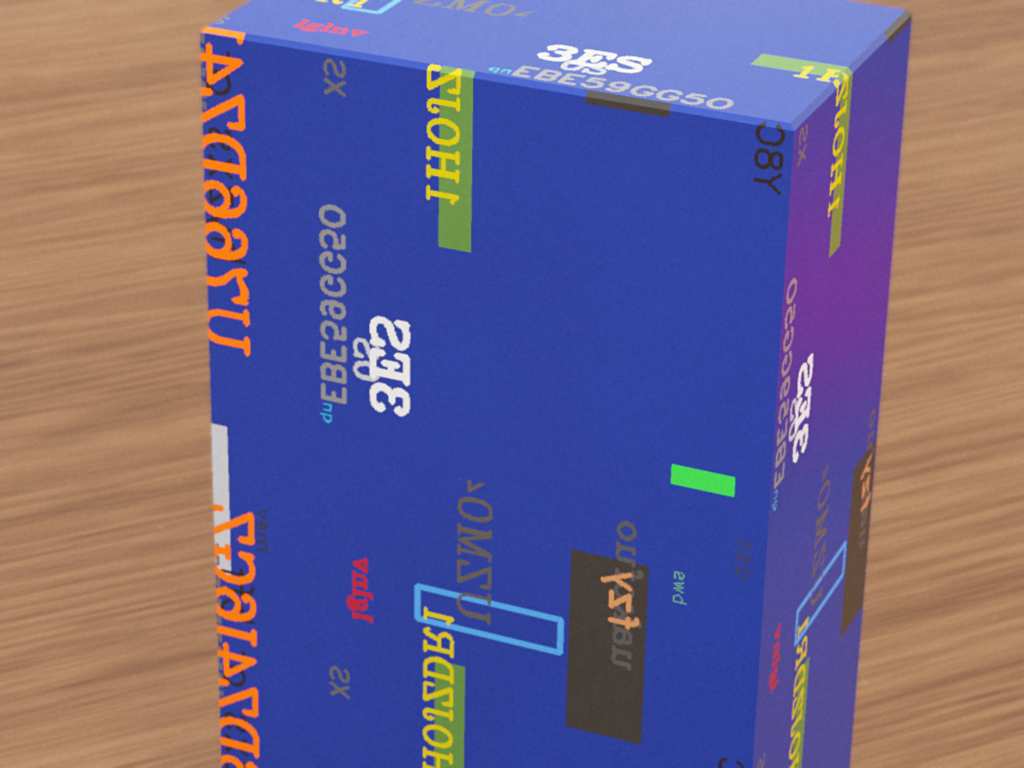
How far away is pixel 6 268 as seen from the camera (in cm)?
75.8

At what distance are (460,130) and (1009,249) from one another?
1.289 feet

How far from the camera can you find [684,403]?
0.419m

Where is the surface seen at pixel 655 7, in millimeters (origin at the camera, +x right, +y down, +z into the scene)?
(22, -58, 441)

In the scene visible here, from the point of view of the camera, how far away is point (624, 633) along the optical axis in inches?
17.32

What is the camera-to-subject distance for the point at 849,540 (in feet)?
1.542

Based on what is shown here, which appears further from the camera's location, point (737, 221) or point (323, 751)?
point (323, 751)

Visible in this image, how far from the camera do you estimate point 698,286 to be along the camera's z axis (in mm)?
411

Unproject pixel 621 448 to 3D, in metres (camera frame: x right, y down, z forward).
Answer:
(0.016, 0.010, 0.427)

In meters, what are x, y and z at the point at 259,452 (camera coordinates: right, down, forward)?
(-0.040, 0.011, 0.455)

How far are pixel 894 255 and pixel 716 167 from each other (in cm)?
38.3

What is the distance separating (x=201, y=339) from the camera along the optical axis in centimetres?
72.0

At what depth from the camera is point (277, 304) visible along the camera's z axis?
0.442 m

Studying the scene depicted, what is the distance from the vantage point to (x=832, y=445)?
0.448 metres

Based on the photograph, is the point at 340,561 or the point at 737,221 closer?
the point at 737,221

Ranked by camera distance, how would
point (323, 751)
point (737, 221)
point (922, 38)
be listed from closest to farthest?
1. point (737, 221)
2. point (323, 751)
3. point (922, 38)

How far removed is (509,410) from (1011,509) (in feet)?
0.797

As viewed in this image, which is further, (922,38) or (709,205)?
(922,38)

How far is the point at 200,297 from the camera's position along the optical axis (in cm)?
74.3

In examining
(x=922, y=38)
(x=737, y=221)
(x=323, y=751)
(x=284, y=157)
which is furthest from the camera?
(x=922, y=38)

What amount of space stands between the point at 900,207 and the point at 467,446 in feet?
1.289

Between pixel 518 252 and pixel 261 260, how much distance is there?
44 mm
